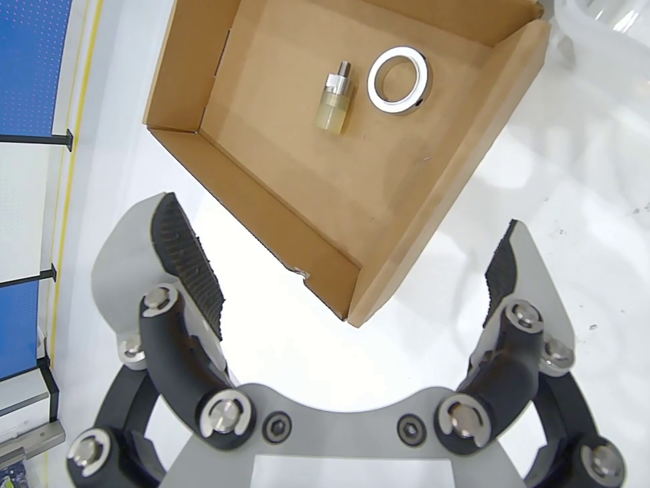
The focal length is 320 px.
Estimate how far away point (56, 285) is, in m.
2.594
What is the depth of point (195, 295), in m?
0.090
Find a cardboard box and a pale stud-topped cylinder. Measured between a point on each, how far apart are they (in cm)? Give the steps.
Cardboard box: pixel (193, 48), depth ≈ 33.8 cm
Pale stud-topped cylinder: pixel (333, 105), depth ≈ 26.9 cm
Gap in the image plane ≈ 17.4 cm
Depth gap = 33.8 - 26.9 = 6.9 cm
Straight-line distance = √(gap in the image plane² + depth gap²) = √(17.4² + 6.9²) = 18.7 cm
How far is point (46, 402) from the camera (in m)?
2.876
